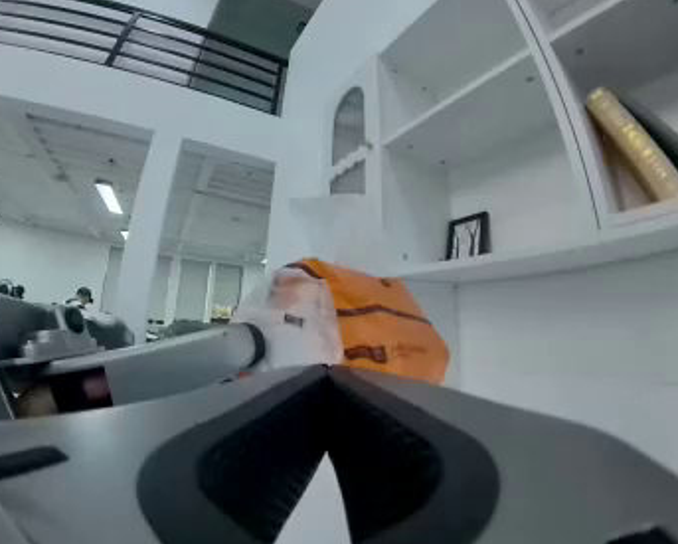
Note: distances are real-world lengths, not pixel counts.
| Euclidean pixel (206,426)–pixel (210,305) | 5.3 m |
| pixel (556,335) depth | 0.5 m |
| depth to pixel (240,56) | 2.0 m |
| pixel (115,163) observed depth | 2.2 m |
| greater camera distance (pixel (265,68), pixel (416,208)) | Pixel (265,68) |
